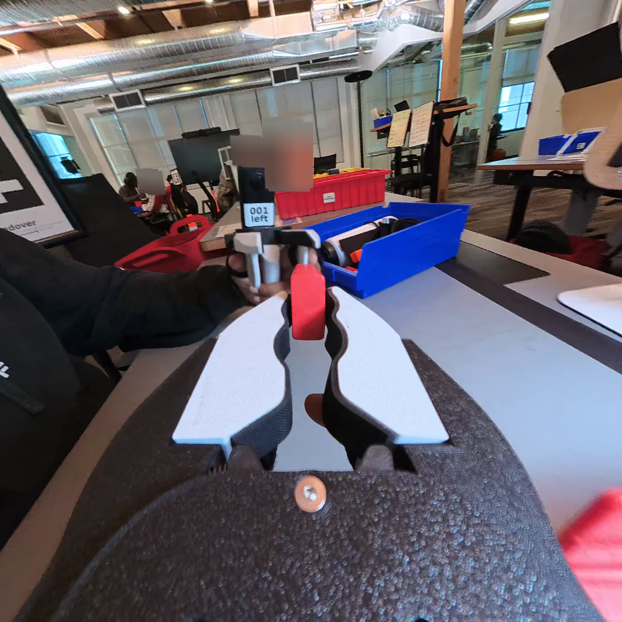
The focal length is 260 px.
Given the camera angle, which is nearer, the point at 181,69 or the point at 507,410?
the point at 507,410

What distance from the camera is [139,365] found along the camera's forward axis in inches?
15.35

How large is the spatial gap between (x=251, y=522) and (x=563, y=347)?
386mm

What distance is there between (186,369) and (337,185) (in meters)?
0.948

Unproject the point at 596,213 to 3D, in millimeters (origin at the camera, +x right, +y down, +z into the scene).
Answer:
(2950, -1009, 2695)

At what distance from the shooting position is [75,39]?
13.150ft

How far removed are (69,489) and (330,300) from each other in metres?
0.306

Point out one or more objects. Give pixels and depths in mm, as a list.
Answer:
- blue bin [415, 255]: 479 mm
- red rectangular block [307, 303]: 116 mm
- grey table [471, 336]: 334 mm

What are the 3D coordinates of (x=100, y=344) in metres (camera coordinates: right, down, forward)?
(-0.334, 0.053, 0.414)

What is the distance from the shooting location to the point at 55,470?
258 mm

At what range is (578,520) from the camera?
0.342 ft

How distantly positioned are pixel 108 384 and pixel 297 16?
20.858 ft

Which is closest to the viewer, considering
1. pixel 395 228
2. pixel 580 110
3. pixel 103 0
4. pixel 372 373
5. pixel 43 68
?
pixel 372 373

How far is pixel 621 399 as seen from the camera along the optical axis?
0.231 m

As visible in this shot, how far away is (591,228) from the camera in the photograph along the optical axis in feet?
7.907

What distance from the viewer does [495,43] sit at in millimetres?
4122

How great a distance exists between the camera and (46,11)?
2556 millimetres

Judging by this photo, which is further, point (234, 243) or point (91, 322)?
point (91, 322)
